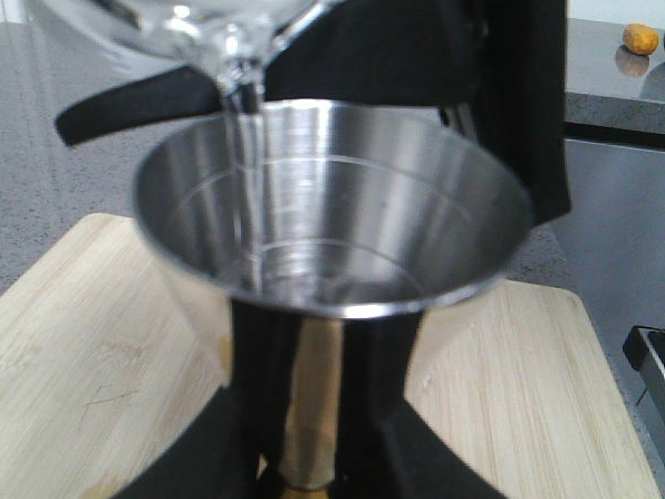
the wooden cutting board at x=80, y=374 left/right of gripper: left
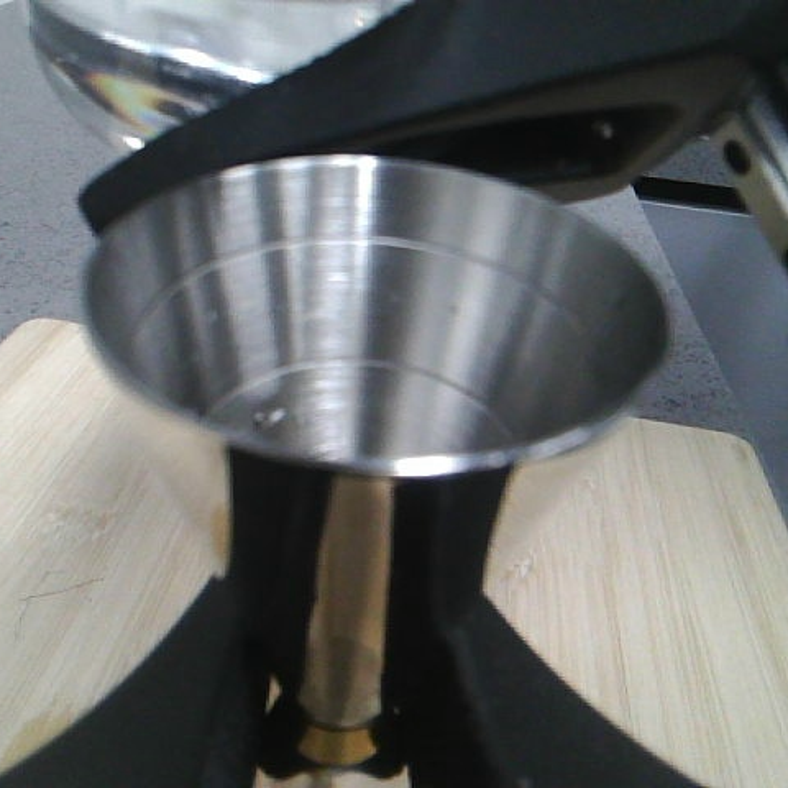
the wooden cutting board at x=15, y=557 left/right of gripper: left
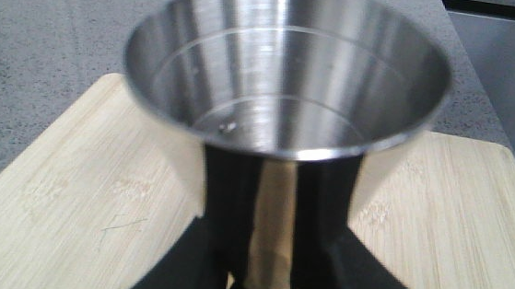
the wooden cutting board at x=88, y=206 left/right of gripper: left
